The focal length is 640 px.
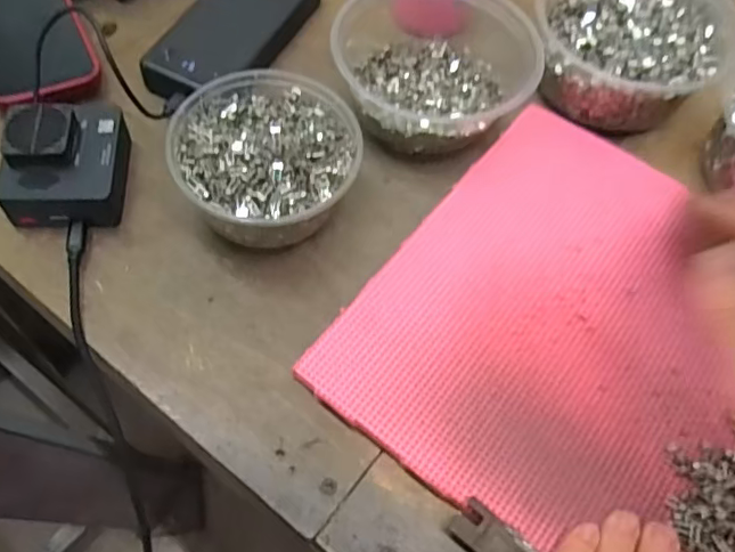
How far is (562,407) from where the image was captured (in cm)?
36.7

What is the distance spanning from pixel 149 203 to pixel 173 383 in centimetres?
13.2

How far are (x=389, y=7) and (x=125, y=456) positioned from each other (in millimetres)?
732

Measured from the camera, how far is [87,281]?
386mm

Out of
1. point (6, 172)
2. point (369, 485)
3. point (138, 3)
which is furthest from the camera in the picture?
point (138, 3)

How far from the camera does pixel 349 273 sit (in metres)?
0.414

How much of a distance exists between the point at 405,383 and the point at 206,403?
0.374 feet

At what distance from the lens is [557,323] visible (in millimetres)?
391

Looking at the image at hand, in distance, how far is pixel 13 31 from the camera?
1.522 ft

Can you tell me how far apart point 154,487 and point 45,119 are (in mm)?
716

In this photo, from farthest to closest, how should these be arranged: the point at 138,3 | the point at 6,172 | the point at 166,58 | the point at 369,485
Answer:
the point at 138,3 → the point at 166,58 → the point at 6,172 → the point at 369,485

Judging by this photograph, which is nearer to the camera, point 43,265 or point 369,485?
point 369,485

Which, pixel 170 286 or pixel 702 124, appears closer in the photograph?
pixel 170 286

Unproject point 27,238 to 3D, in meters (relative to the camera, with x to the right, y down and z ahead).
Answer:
(-0.223, -0.024, 0.402)

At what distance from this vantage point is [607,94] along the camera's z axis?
44.8 centimetres

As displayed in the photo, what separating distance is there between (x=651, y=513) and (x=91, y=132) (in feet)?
1.298

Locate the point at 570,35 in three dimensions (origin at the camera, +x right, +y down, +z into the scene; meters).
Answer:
(0.144, -0.172, 0.481)

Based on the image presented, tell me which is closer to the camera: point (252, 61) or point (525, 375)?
point (525, 375)

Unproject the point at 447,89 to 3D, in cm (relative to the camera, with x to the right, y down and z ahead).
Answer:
(5.8, -13.8, 48.6)

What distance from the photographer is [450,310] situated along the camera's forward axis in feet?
1.266

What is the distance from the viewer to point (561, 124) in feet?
1.543

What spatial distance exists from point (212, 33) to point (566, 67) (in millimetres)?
252

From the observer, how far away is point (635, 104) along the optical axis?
0.451 metres
